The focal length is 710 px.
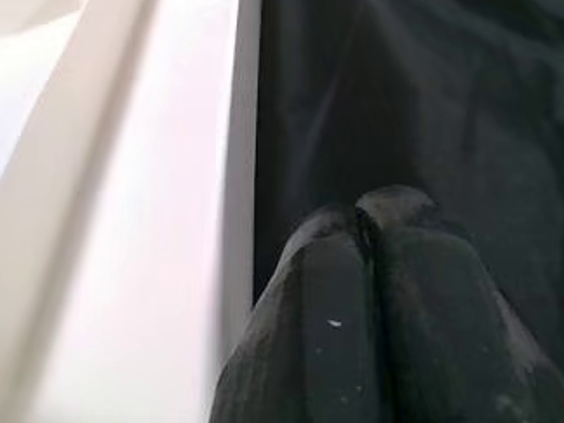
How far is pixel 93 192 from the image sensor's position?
21.5 centimetres

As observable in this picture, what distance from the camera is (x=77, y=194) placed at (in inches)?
8.29

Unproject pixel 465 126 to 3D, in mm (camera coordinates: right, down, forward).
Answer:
(56, -26, 211)

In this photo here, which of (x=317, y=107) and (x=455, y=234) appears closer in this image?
(x=455, y=234)

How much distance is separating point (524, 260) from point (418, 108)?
0.071 m

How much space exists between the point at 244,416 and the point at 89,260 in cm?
13.9

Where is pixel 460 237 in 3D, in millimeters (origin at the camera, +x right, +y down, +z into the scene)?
(19, 3, 74)

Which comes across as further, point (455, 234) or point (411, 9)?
point (411, 9)

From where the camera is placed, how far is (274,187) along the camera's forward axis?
20.1 centimetres

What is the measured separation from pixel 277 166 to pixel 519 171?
0.069 m

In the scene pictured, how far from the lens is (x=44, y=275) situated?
0.182 meters

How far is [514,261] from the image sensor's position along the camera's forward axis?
168 millimetres

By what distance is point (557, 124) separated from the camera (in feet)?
0.679

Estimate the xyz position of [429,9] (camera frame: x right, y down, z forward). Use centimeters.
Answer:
(5.8, -7.9, 26.7)

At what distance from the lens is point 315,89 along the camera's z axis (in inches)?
9.21

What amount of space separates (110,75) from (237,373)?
20.9 cm

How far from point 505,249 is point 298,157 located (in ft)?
0.219

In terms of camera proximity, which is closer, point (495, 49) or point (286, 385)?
point (286, 385)

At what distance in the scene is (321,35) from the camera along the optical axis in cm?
26.2

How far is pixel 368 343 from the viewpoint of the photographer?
0.063 meters

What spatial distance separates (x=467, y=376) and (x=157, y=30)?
26.2 centimetres
